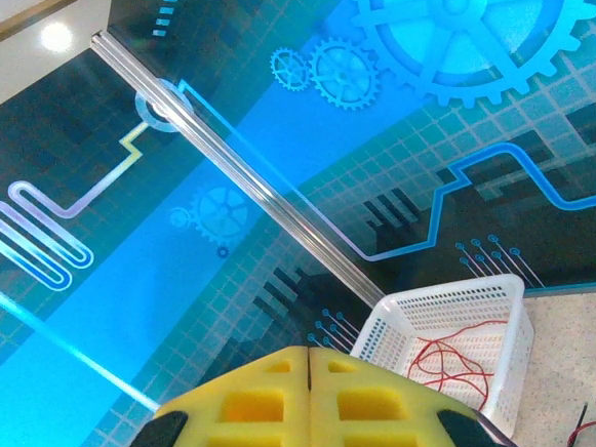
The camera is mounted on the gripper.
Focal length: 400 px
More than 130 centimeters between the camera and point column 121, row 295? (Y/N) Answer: N
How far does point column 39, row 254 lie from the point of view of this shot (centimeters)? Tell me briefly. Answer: Close to 73.8 centimeters.
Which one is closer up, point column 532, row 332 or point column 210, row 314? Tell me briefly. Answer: Pretty sure it's point column 532, row 332.
